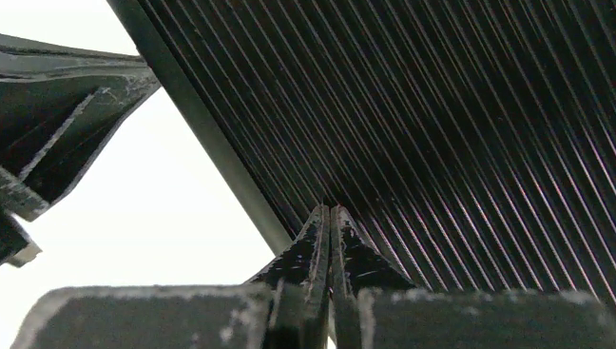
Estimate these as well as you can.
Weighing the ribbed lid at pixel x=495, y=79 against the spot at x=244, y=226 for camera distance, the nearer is the ribbed lid at pixel x=495, y=79.
